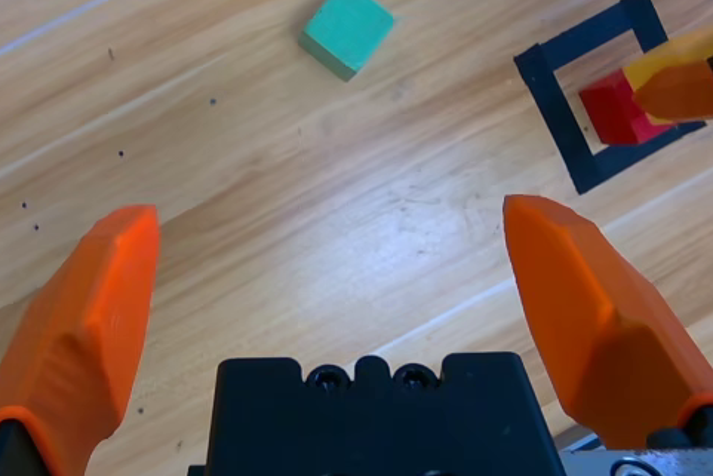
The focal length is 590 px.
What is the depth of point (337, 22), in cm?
33.6
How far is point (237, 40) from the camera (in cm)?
37.3
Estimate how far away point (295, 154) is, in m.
0.378
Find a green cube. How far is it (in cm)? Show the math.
Position in the image: (346, 27)
Edge pixels: (319, 7), (374, 53)
Size in pixels = sqrt((374 - 319)^2 + (53 - 7)^2) = 72 px
Real size: about 4.1 cm
Depth = focal length * real size / size in pixels = 590 * 4.1 / 72 = 33.6 cm
